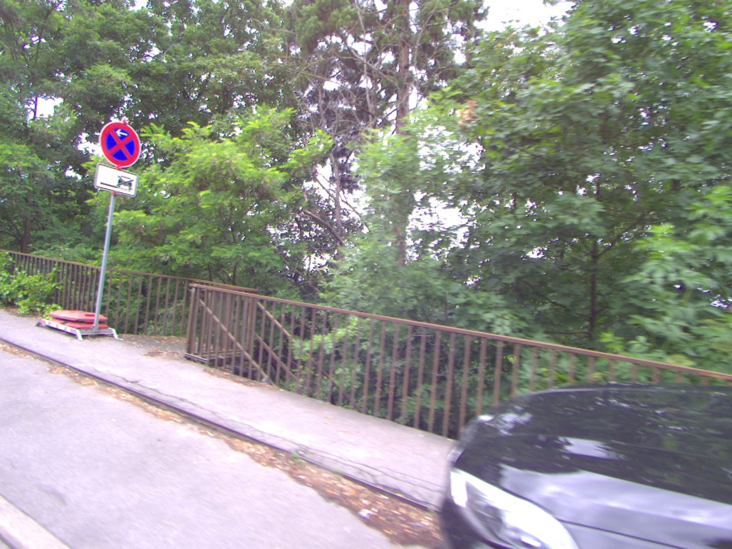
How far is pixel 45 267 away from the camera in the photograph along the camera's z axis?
25.5 ft

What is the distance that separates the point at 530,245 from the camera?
4850 mm

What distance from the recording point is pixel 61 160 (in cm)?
1238

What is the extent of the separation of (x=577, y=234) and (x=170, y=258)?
605 centimetres

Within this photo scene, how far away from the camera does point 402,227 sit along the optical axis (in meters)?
5.20

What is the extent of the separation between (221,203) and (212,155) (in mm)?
714

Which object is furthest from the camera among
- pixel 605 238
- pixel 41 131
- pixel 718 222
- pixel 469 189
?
pixel 41 131

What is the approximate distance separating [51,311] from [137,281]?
1.33m

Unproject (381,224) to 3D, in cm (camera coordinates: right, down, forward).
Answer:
(18, -58, 556)

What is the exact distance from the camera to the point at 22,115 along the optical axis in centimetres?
1022

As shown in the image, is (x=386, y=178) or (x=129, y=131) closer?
(x=386, y=178)

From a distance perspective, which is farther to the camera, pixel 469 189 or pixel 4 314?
pixel 4 314

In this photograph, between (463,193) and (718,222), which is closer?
(718,222)

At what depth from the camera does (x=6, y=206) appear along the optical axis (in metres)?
9.82

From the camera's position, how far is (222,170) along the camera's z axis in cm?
712

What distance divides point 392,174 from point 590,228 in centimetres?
214

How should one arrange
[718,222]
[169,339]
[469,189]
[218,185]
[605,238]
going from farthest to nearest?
1. [218,185]
2. [169,339]
3. [469,189]
4. [605,238]
5. [718,222]

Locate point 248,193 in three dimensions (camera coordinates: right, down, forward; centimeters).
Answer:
(-222, -146, 852)

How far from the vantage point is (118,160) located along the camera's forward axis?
20.7ft

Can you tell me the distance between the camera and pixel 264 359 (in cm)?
1834

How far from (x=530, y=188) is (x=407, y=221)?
165 centimetres

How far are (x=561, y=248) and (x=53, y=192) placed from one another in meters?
13.6

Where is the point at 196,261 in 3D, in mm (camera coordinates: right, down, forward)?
(-2877, -219, 7637)
